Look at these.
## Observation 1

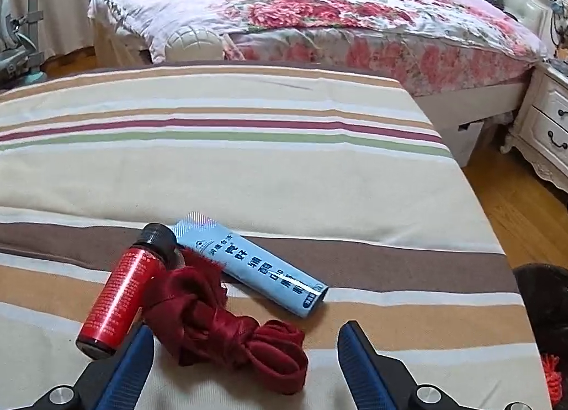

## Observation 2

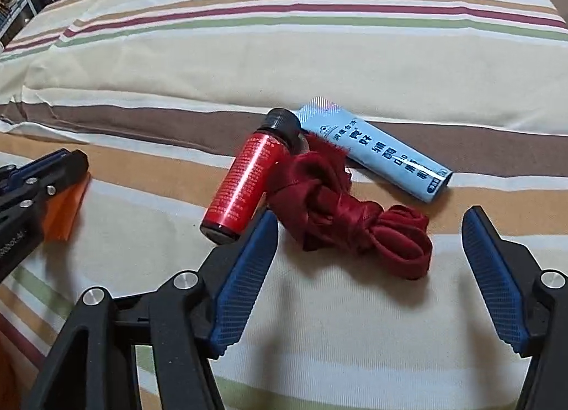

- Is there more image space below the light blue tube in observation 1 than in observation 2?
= no
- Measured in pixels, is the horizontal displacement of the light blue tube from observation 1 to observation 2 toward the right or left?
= right
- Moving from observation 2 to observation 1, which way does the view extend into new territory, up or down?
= up
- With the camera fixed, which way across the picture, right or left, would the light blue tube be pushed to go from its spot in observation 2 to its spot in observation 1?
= left
